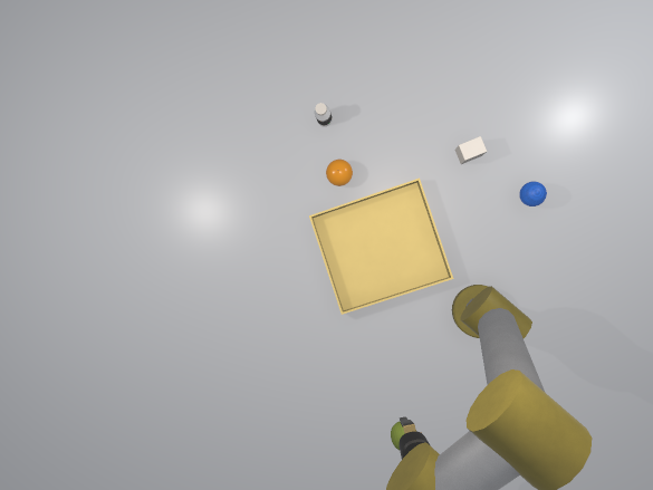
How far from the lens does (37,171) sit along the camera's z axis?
4.710 feet

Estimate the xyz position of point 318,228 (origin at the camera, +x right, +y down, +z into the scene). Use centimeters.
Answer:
(-2.2, -4.8, 134.4)

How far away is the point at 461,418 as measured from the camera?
4.256ft

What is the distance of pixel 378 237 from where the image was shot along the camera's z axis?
4.350ft

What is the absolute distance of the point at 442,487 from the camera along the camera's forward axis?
27.45 inches

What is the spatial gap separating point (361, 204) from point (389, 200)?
0.259ft

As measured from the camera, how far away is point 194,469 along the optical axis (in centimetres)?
137.0

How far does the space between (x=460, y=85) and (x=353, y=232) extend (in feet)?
1.66

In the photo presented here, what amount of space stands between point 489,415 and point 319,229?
2.625 ft

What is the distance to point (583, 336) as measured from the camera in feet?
4.16

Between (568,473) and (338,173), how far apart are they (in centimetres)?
88.0

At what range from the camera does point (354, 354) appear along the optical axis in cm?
133.0

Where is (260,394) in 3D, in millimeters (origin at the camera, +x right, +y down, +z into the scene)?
(-190, 432, 1355)

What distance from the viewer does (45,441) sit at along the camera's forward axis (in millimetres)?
1418

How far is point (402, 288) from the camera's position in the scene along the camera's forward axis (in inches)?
51.85

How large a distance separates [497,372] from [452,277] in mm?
520

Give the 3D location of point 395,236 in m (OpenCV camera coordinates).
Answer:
(0.194, -0.025, 1.321)

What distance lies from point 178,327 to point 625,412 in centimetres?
126.1
